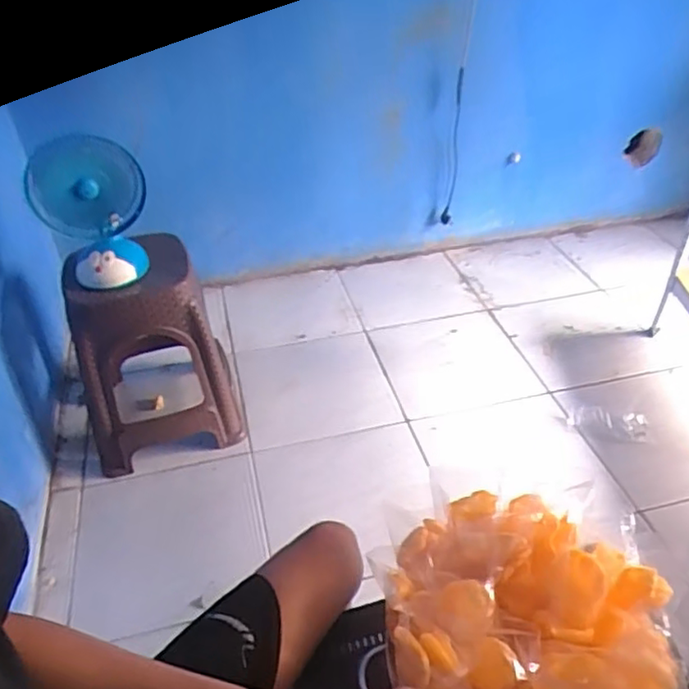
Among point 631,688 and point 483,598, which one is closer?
point 631,688

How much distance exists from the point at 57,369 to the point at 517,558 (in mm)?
1436

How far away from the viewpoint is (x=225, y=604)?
0.696 m

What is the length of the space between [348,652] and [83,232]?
1.018 metres

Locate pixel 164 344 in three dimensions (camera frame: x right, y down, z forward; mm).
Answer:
(-487, -1, 1714)

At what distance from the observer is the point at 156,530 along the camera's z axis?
1.537m

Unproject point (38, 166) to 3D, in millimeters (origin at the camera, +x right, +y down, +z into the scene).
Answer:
(-617, -358, 1278)

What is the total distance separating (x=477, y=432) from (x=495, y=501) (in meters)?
0.930

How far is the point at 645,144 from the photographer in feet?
7.965

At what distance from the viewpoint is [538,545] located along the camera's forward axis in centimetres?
70.0

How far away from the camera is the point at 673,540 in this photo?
1.406 meters

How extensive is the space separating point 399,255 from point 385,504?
40.75 inches

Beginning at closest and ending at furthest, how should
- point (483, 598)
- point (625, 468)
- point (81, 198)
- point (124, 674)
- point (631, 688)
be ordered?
1. point (124, 674)
2. point (631, 688)
3. point (483, 598)
4. point (81, 198)
5. point (625, 468)

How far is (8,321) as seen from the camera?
1.540m

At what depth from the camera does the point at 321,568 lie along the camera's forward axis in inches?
29.43

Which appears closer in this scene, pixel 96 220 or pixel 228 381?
pixel 96 220

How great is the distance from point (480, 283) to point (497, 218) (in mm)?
452

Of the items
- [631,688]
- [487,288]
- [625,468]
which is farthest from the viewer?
[487,288]

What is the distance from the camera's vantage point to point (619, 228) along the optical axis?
2489mm

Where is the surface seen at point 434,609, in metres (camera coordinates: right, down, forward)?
(0.092, 0.271, 0.646)

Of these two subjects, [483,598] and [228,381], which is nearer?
[483,598]

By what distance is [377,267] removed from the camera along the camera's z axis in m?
2.343

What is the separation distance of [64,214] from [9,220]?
163 mm
